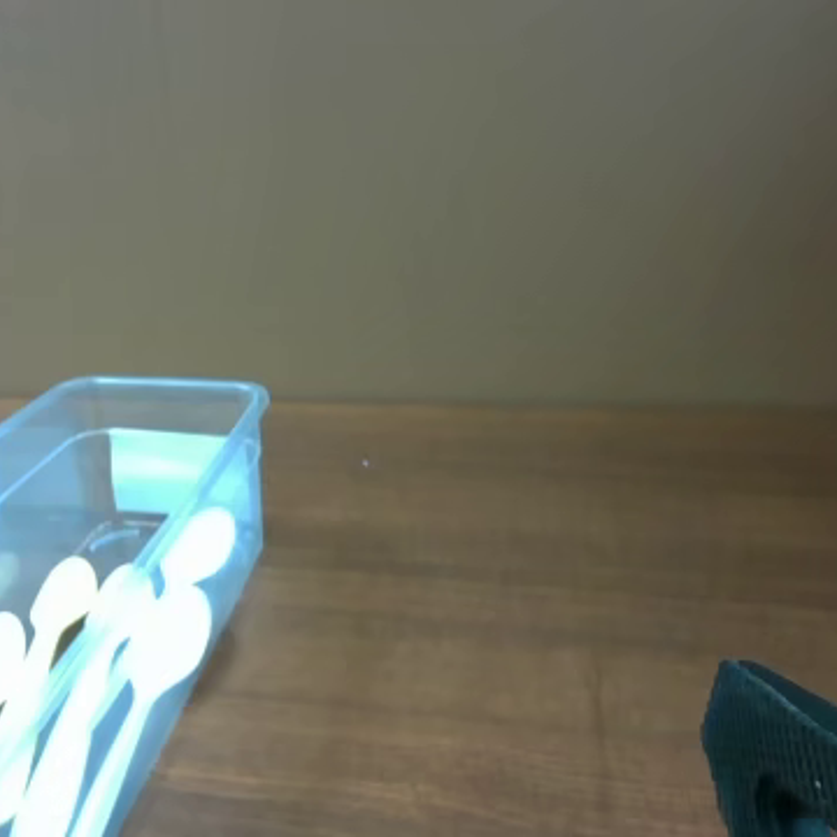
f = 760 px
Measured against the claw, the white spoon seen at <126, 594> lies left.
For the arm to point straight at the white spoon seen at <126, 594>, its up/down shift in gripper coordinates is 9.4 cm down.
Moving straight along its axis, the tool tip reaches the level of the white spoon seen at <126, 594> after 14.0 cm.
